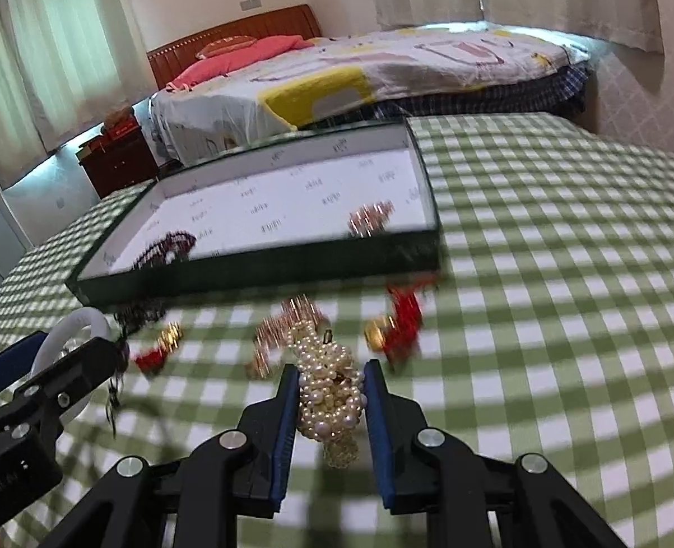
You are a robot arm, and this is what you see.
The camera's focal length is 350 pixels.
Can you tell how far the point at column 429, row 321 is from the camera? Looks like 18.3 centimetres.
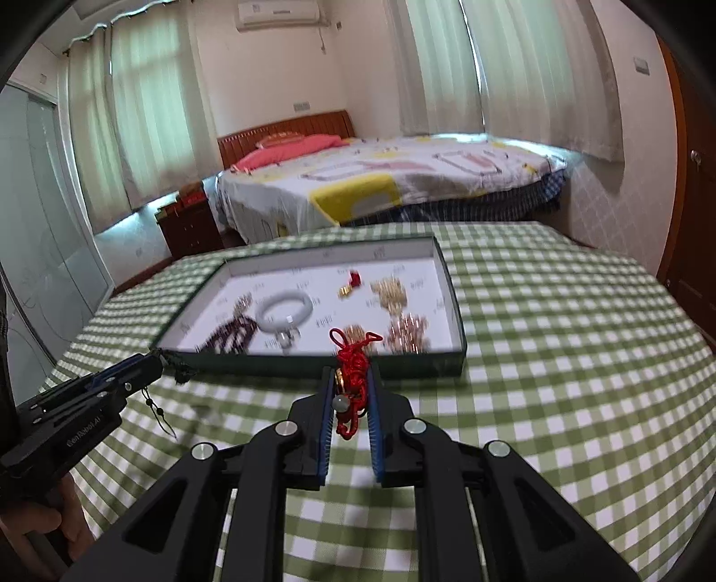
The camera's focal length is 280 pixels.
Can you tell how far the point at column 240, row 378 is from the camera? Looks like 24.7 centimetres.
